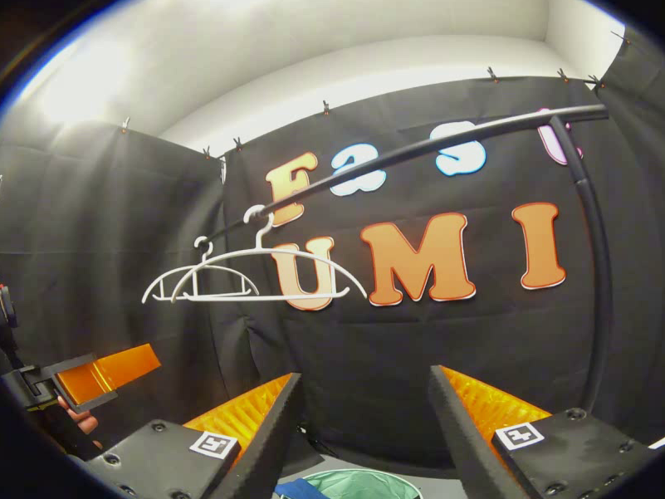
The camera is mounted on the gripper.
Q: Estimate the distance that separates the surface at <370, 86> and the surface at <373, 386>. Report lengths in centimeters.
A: 178.7 centimeters
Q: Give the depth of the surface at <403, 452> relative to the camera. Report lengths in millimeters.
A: 751 millimeters
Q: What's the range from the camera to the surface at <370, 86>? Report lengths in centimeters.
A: 134.3 centimeters
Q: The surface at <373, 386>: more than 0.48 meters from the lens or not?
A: yes
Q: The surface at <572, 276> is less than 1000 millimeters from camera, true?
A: yes
